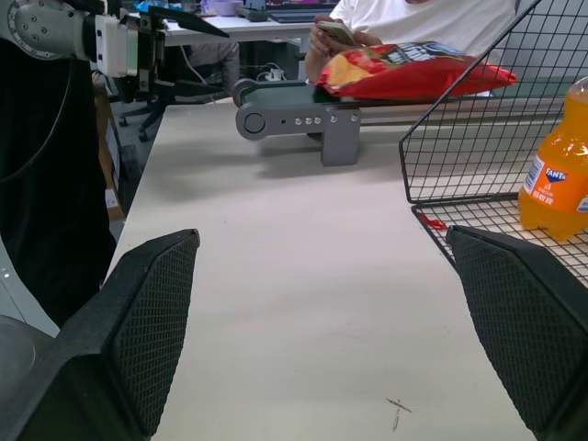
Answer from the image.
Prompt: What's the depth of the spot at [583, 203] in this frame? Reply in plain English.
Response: From where the picture was taken, the spot at [583, 203] is about 28.3 cm away.

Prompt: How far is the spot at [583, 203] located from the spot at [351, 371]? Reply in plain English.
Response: The segment joining the spot at [583, 203] and the spot at [351, 371] has a length of 23.3 cm.

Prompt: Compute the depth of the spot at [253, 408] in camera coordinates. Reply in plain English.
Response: The range from the camera to the spot at [253, 408] is 19.1 cm.

